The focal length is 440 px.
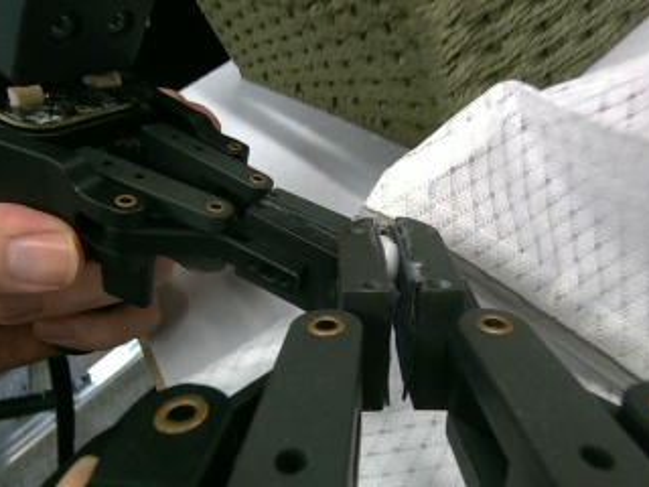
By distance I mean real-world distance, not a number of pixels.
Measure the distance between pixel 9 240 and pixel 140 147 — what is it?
0.05 metres

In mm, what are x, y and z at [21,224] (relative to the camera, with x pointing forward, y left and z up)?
(119, 78, 5)

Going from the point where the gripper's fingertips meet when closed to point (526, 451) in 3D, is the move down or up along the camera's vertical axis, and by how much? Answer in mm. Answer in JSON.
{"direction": "down", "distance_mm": 17}

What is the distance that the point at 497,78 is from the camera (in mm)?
177

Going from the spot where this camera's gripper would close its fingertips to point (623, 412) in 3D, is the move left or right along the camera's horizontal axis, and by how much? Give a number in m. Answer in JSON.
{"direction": "right", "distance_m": 0.022}

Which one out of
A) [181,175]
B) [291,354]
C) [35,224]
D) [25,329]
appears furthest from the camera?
[25,329]

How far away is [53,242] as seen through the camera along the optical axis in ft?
0.39

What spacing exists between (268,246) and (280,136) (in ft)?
0.58

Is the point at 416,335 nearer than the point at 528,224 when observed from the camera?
Yes

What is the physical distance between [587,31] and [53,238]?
0.22m

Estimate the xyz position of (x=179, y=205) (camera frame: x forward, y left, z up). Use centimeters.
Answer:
(11.9, 3.8, 1.0)

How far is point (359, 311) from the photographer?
0.256 ft

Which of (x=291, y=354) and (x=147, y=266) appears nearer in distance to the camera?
(x=291, y=354)

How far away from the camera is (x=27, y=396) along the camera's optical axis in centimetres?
116.6

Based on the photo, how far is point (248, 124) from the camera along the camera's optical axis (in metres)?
0.32

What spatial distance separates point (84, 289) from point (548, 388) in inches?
6.15

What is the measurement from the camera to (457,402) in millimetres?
72

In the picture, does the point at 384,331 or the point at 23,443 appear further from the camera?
the point at 23,443

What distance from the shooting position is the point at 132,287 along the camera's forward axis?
145 millimetres

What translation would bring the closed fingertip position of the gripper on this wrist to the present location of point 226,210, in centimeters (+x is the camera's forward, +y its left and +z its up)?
(1.0, 4.4, 1.5)

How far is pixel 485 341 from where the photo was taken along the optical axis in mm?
65

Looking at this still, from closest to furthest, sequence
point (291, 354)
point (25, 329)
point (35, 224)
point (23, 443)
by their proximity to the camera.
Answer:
point (291, 354) → point (35, 224) → point (25, 329) → point (23, 443)

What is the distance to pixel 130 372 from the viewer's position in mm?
1276

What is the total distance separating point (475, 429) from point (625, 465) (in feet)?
0.09

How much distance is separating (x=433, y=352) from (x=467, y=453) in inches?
0.68

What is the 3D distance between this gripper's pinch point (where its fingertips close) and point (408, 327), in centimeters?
3.2

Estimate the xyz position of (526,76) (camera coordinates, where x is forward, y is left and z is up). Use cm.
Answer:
(18.4, -8.8, 7.3)
